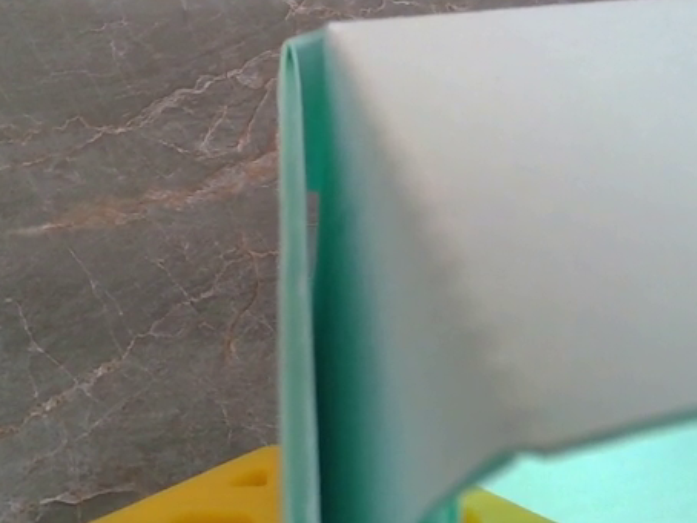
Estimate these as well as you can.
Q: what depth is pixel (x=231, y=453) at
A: 0.178 m
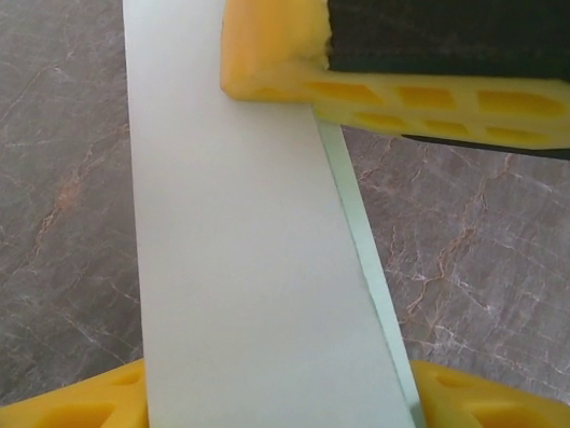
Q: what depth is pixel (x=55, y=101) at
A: 0.226 m
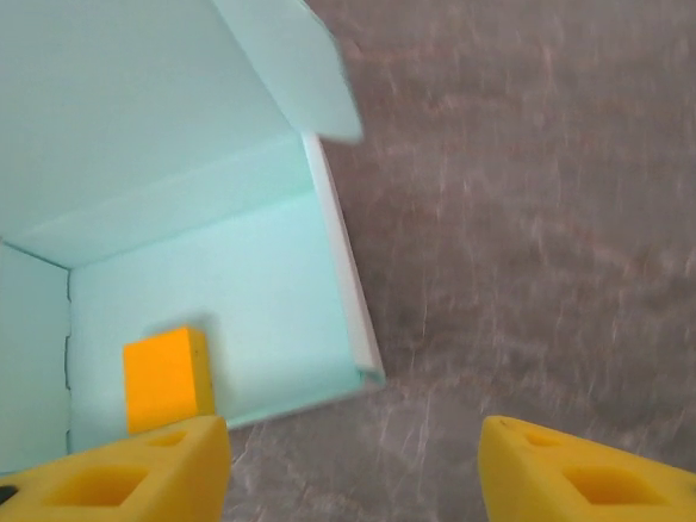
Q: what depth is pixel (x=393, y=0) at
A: 0.296 m
